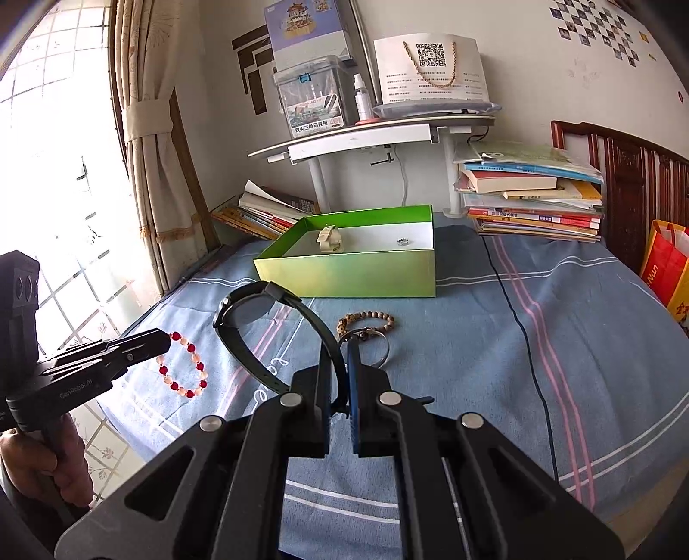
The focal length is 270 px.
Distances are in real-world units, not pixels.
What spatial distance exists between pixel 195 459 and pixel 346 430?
196 millimetres

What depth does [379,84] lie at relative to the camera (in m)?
0.478

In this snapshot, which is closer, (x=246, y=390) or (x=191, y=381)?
(x=246, y=390)

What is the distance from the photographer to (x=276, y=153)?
0.455m

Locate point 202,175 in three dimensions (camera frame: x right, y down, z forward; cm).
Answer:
(-39.5, -30.0, 64.2)

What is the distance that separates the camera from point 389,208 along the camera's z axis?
50.4cm

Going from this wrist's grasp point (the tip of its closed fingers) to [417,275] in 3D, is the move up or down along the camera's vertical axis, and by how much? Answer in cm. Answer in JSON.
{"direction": "up", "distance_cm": 4.3}

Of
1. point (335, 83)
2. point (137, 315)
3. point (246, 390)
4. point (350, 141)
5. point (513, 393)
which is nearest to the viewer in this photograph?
point (513, 393)

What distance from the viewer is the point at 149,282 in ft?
1.824

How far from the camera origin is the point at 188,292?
53.7 cm

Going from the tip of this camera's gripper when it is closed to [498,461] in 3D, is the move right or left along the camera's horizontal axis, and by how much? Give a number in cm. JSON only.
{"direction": "right", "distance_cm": 3.8}

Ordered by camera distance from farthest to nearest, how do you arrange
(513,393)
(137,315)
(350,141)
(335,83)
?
(137,315), (335,83), (350,141), (513,393)

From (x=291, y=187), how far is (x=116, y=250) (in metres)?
0.556

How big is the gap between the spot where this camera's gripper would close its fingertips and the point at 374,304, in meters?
0.246

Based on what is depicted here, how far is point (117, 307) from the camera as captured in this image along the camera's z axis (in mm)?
520

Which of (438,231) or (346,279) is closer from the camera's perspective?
(346,279)

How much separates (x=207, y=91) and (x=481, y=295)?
3.026 feet

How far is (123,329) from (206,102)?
71.4cm

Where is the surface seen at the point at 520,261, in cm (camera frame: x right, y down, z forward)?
(30.2, -3.1, 37.1)

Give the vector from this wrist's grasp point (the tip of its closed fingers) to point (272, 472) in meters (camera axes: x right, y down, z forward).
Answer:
(-0.016, 0.005, -0.085)

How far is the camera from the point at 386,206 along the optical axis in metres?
0.730

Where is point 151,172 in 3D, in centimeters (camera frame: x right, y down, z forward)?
(-42.8, -24.3, 44.9)

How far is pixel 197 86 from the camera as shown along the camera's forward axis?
559 mm

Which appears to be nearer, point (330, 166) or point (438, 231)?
point (438, 231)

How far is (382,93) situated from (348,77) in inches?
3.28

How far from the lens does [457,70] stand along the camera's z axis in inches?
15.32

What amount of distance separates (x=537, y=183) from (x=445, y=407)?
0.414 metres
